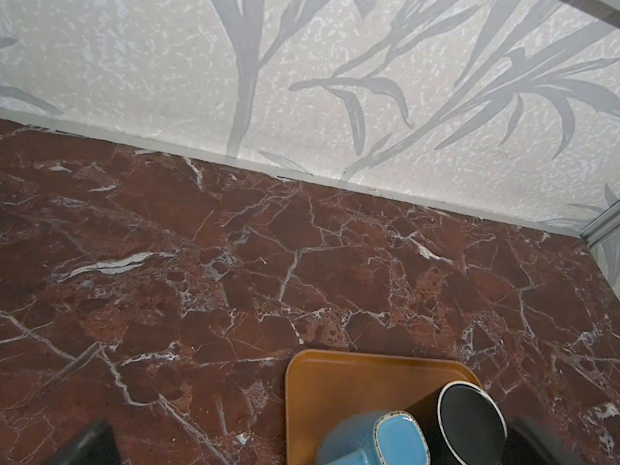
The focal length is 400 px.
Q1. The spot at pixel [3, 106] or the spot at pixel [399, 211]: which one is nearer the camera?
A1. The spot at pixel [3, 106]

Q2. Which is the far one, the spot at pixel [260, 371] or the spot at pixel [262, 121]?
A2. The spot at pixel [262, 121]

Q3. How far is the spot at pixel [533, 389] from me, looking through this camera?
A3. 575 mm

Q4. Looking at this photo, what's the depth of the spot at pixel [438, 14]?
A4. 514 mm

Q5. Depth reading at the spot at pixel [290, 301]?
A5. 516 mm

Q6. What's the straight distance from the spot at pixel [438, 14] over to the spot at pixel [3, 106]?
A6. 602 mm

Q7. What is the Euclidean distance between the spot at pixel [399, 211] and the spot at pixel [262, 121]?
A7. 274 mm

